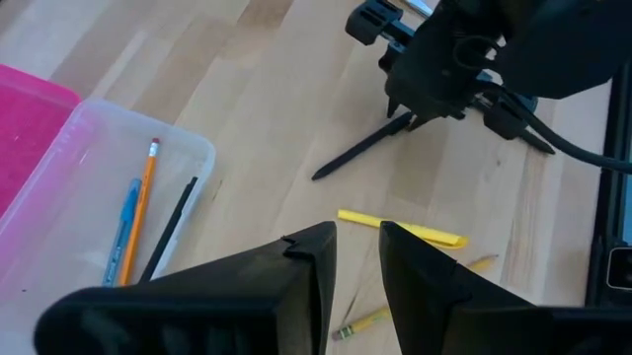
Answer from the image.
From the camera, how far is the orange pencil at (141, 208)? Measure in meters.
Seen from the camera, the orange pencil at (141, 208) lies at a depth of 0.300 meters.
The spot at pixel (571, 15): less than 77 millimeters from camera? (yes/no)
no
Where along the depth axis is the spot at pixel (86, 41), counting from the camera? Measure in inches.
Along the camera's viewing axis, the spot at pixel (86, 41) is 13.7 inches out.
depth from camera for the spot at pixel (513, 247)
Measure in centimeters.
Measured from the camera, the spot at pixel (513, 247) is 33.6 centimeters away.
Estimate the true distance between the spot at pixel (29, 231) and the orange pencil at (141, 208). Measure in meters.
The estimated distance from the orange pencil at (141, 208) to the spot at pixel (29, 231) is 0.093 meters.
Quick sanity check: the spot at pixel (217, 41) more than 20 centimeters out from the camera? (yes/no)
yes
